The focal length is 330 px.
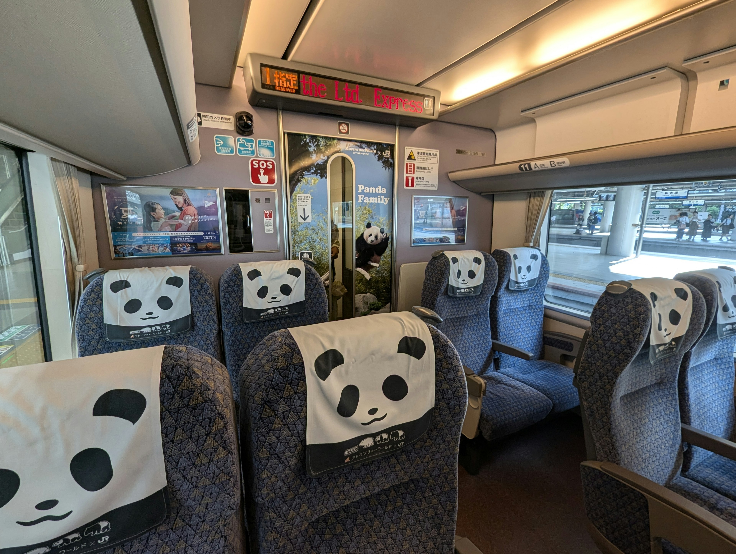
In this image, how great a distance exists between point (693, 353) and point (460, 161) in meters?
2.94

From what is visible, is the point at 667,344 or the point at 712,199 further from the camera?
the point at 712,199

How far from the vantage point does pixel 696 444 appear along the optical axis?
167cm

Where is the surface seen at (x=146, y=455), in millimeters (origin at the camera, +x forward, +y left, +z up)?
(639, 432, -349)

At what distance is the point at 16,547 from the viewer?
0.57m

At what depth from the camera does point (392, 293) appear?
3.89m

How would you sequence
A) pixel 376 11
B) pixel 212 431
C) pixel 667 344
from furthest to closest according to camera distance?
pixel 376 11 > pixel 667 344 > pixel 212 431

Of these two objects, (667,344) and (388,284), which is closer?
(667,344)

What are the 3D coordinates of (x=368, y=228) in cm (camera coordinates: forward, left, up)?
(365, -1, 55)

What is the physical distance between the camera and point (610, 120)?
2840 mm

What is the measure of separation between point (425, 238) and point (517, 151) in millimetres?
1508

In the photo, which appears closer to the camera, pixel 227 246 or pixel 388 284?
pixel 227 246

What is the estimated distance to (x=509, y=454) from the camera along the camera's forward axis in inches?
102

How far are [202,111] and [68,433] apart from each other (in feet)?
9.56

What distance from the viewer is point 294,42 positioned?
7.36 feet

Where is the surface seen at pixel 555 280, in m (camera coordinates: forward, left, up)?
(3.75, -2.15, -0.04)

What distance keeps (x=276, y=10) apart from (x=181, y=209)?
1.77 meters

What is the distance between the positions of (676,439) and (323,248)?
116 inches

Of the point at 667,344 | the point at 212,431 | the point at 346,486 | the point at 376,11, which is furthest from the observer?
the point at 376,11

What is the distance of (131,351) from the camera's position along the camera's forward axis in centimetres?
69

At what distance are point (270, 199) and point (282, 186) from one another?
6.6 inches

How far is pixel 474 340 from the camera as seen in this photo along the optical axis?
287 cm

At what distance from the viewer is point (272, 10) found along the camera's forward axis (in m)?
1.86
